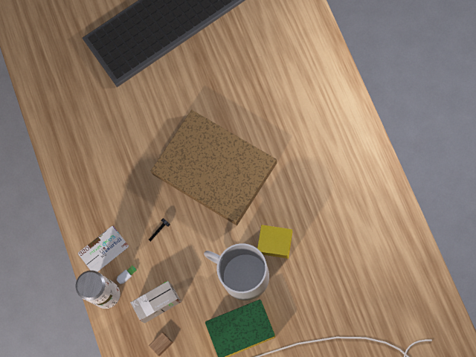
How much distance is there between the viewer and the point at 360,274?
64.91 inches

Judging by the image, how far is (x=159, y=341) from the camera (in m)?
1.63

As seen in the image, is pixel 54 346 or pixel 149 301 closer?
pixel 149 301

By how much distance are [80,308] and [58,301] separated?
0.210ft

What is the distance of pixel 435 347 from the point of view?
1604 millimetres

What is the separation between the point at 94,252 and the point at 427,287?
63.2 cm

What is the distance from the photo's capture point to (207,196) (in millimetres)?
1682

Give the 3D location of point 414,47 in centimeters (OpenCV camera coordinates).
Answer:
(49.2, -36.5, 245.8)

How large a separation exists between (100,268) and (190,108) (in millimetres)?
361

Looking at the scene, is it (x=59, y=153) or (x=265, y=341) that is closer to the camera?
(x=265, y=341)

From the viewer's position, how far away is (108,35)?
70.82 inches

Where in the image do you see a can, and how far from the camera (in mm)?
[97,289], 1545 mm

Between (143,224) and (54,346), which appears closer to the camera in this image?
(143,224)

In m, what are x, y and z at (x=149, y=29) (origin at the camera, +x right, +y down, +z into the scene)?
(-0.179, -0.304, 1.798)

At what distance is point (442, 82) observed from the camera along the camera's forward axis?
242.4cm

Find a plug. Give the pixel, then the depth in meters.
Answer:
[126,274], 1.672 meters

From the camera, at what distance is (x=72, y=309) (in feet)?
7.69

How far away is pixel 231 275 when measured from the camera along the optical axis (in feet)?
5.46

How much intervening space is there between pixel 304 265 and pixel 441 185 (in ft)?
2.68
